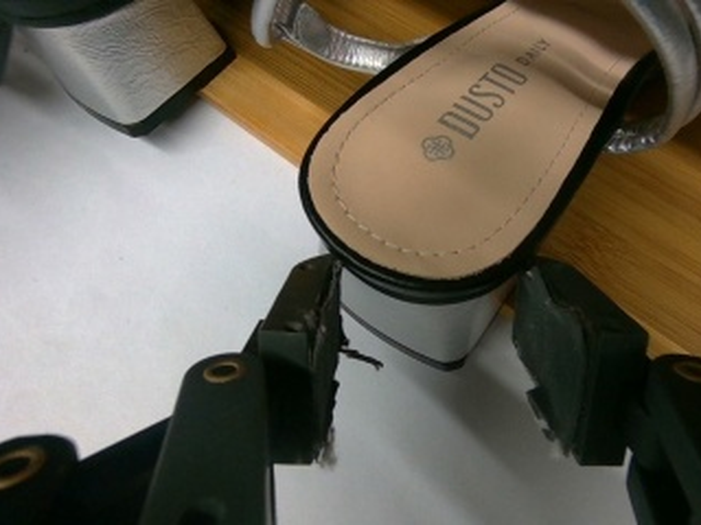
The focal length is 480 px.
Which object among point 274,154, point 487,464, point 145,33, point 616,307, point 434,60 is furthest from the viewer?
point 274,154

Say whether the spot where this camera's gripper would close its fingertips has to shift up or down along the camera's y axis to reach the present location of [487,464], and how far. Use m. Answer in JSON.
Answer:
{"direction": "down", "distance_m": 0.048}

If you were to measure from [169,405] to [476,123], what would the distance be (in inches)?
4.74

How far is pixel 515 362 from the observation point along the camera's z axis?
13.8 cm

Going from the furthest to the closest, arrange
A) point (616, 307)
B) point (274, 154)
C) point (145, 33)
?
point (274, 154), point (145, 33), point (616, 307)

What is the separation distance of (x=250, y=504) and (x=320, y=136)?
61mm

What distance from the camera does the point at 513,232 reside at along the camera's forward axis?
0.251 feet

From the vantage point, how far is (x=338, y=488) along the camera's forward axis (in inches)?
5.22

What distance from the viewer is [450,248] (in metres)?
0.075

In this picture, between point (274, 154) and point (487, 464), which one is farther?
point (274, 154)

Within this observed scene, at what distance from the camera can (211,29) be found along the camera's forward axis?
16.8 cm

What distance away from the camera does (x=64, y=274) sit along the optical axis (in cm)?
16.8

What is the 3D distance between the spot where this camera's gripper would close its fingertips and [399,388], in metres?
0.040

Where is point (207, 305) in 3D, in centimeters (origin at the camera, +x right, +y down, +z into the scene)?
(-4.6, 1.4, 15.7)

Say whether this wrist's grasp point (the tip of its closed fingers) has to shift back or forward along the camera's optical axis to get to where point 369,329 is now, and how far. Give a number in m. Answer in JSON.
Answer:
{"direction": "forward", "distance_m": 0.031}

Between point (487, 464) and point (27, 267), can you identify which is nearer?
point (487, 464)

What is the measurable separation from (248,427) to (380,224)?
3.7 cm

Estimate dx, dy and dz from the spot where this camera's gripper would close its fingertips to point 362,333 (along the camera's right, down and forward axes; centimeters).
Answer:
(-1.4, 1.3, 3.5)

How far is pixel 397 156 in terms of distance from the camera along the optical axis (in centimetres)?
8.4

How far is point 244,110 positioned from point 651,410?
0.507ft

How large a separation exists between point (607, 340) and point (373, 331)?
3.21 inches

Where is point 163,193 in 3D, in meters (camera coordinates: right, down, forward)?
(-0.066, -0.025, 0.174)

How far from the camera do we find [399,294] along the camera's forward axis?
7.7 centimetres

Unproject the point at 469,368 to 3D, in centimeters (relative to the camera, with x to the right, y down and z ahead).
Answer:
(3.6, 3.1, 13.8)

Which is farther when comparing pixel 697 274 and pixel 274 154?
pixel 274 154

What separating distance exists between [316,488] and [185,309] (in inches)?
2.73

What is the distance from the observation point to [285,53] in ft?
0.583
